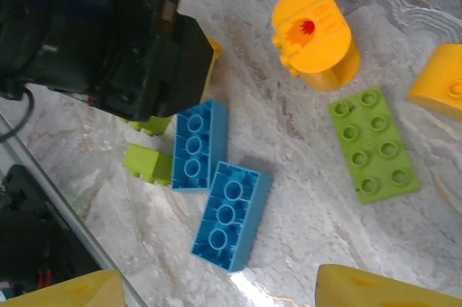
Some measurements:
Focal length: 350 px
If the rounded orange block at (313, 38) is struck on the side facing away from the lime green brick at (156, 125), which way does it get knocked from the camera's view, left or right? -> Left.
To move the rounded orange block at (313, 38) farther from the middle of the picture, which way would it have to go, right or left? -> Right.
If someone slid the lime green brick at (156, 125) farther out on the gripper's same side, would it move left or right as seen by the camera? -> Left.
